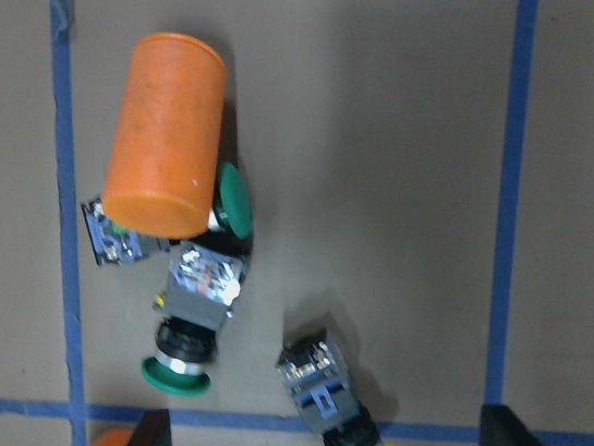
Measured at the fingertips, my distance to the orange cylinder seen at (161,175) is 11.3 cm.
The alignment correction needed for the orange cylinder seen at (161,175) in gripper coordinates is 6.2 cm left and 7.7 cm up.
